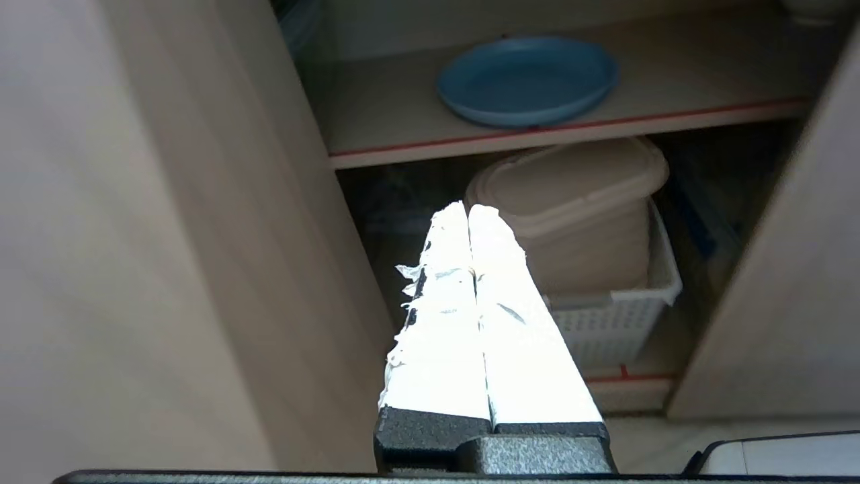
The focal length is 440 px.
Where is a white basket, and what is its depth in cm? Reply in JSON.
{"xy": [607, 321], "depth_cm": 59.5}
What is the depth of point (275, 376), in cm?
32.6
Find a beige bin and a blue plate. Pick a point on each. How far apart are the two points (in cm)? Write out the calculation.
Beige bin: pixel (568, 192), depth ≈ 51.4 cm
Blue plate: pixel (524, 83), depth ≈ 52.3 cm
Difference in the image plane ≈ 14.2 cm
Depth difference = 52.3 − 51.4 = 0.9 cm
Total distance = √(difference in the image plane² + depth difference²) = √(14.2² + 0.9²) = 14.2 cm
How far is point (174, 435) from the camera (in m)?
0.233
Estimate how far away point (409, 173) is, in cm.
106.7
